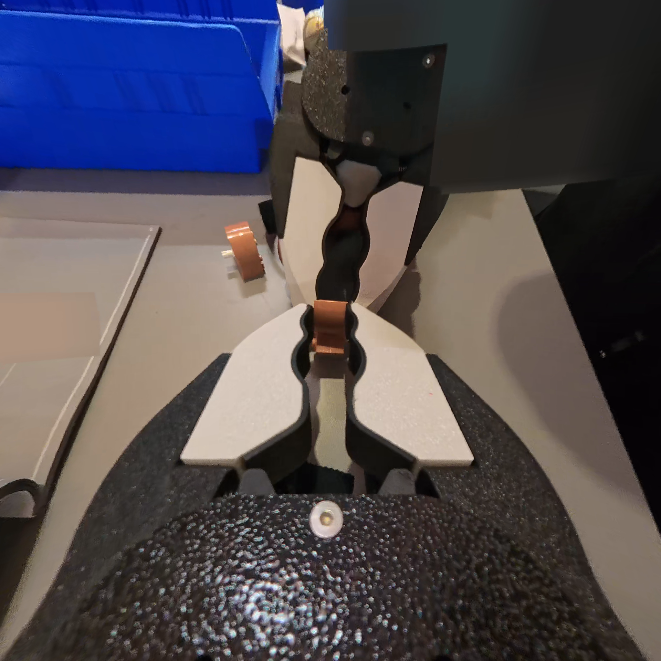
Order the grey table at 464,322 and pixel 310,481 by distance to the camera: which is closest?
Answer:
I'd say pixel 310,481.
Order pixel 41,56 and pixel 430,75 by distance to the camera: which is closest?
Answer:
I'd say pixel 430,75.
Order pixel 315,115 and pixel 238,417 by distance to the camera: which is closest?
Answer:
I'd say pixel 238,417.
